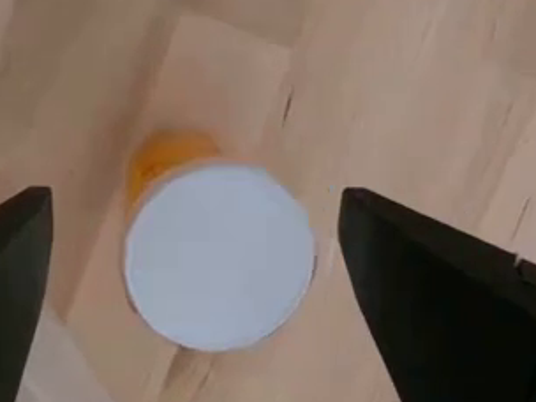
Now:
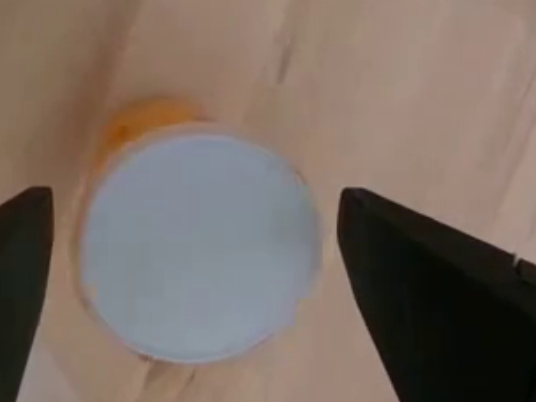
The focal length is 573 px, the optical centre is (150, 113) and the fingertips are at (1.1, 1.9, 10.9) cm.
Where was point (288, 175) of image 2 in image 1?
[289, 200]
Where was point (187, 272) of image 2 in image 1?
[211, 274]
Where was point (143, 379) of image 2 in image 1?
[169, 369]
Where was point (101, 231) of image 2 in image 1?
[140, 246]
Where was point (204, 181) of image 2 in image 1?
[223, 204]
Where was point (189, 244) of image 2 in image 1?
[212, 252]
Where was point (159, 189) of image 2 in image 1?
[188, 209]
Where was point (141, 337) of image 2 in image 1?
[172, 328]
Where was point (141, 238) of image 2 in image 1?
[174, 248]
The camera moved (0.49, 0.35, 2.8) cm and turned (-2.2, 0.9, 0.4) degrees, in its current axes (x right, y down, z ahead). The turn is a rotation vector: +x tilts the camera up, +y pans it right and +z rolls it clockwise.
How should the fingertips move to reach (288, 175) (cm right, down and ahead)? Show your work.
In image 1: (289, 200)
Lens distortion: small
Without the rotation = (289, 200) rotated by (2.2, -0.9, -0.4) degrees = (279, 176)
Disparity in x = 279 − 288 = -9 px, too small to triangulate
Depth by eye ≈ 10.3 cm
Right of the camera = (x − centre x) × depth ÷ focal length = (288 − 150) × 10.3 ÷ 573 = 2.5 cm
Down from the camera = (y − centre y) × depth ÷ focal length = (175 − 113) × 10.3 ÷ 573 = 1.1 cm
Offset = (right, down, depth) − fingertips = (2.5, 1.1, 10.3) − (1.1, 1.9, 10.9) = (1.4, -0.8, -0.6) cm
If I closed now, would that point be between the fingertips? yes
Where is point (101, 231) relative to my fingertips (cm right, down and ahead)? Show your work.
In image 1: (140, 246)
Lens distortion: small
Without the rotation = (140, 246) rotated by (2.2, -0.9, -0.4) degrees = (132, 223)
Disparity in x = 132 − 101 = 31 px
Pixels from centre = 132 − 150 = -18 px
Depth = (focal length × move right − pixels from centre × move ahead) ÷ disparity = (573 × 0.49 − (-18) × 2.8) ÷ 31 = (280.77 − (-50.4)) ÷ 31 = 331.17 ÷ 31 = 10.7 cm
Right of the camera = (x − centre x) × depth ÷ focal length = (101 − 150) × 10.7 ÷ 573 = -0.9 cm
Down from the camera = (y − centre y) × depth ÷ focal length = (231 − 113) × 10.7 ÷ 573 = 2.2 cm
Offset = (right, down, depth) − fingertips = (-0.9, 2.2, 10.7) − (1.1, 1.9, 10.9) = (-2.0, 0.3, -0.2) cm
If I closed now, would that point be between the fingertips? yes
